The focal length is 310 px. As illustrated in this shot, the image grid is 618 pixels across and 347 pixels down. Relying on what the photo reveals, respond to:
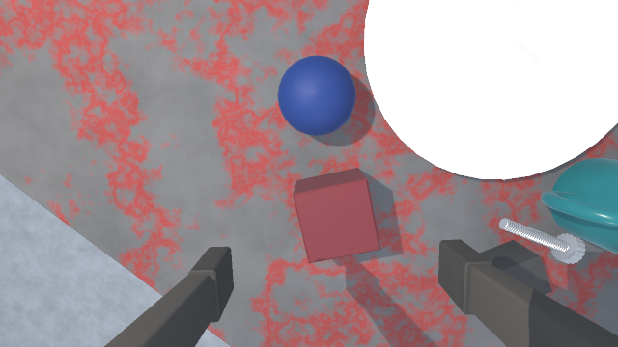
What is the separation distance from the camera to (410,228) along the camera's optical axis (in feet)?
0.885

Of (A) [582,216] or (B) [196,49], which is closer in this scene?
(A) [582,216]

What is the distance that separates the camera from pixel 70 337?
52.73 inches

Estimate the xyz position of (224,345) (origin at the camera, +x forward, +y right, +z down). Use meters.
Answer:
(1.326, -0.365, 0.745)

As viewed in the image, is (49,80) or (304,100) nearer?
(304,100)

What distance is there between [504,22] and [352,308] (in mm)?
270

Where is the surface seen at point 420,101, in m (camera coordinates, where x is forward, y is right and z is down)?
(0.241, 0.088, -0.057)

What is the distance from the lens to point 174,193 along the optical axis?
0.270 m

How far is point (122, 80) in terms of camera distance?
25.4 cm

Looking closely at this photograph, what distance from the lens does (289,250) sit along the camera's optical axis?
0.276 metres

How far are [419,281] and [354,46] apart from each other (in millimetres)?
212

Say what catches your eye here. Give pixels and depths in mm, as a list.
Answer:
- ball (317, 95): 197 mm
- block (336, 215): 214 mm
- plate (494, 80): 243 mm
- bolt (560, 246): 251 mm

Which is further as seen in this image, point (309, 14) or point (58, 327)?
point (58, 327)

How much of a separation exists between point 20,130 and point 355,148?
0.945 ft

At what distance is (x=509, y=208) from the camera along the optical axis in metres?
0.264

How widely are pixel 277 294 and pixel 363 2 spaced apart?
0.260 meters

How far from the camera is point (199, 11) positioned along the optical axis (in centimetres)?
24.3

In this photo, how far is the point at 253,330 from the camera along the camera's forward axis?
29.1 cm
